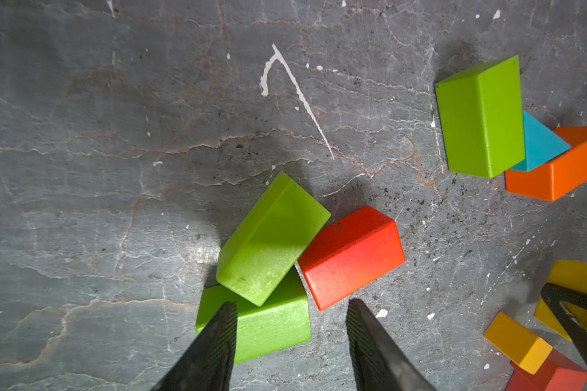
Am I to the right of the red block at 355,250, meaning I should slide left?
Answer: no
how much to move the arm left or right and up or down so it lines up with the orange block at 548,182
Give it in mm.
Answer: right 177 / up 24
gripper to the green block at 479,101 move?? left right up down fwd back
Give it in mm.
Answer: right 106 / up 74 / forward 71
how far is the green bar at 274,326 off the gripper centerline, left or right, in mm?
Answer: left 10
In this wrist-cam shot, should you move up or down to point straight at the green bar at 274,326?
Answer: down
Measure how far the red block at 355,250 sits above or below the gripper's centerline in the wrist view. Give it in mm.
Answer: up 4
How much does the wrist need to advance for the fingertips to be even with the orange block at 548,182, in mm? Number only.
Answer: 78
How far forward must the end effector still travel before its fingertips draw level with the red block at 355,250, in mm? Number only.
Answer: 36
